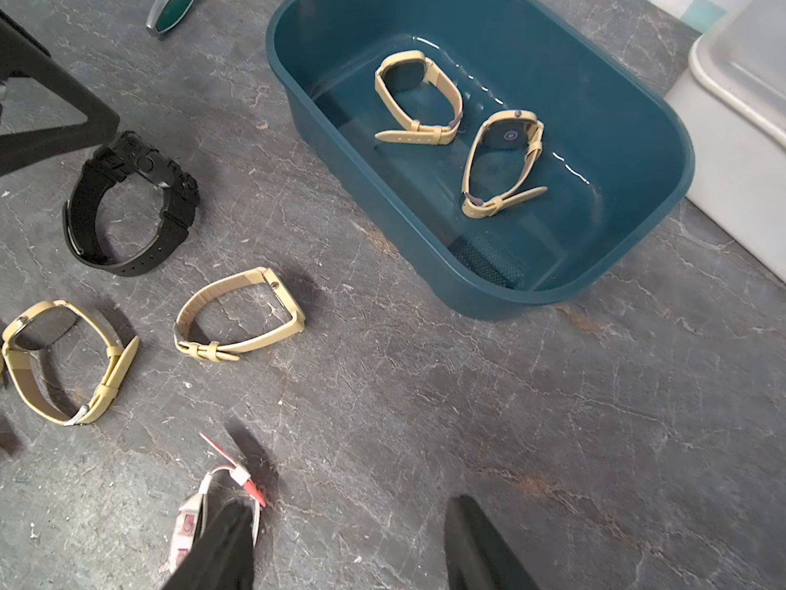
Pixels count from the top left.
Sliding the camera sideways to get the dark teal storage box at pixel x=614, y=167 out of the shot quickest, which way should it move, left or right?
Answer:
Left.
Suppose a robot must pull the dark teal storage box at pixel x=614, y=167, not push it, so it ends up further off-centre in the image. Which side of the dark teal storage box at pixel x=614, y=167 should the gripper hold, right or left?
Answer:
Right.
